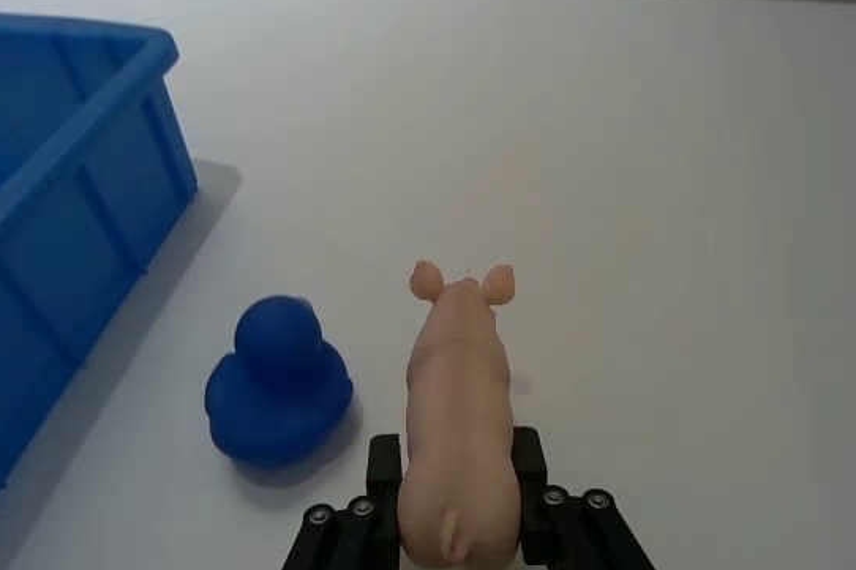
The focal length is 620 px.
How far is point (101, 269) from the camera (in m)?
0.227
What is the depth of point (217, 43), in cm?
38.7
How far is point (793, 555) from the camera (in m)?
0.179
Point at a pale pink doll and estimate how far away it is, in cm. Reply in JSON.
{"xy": [455, 406], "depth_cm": 15.5}
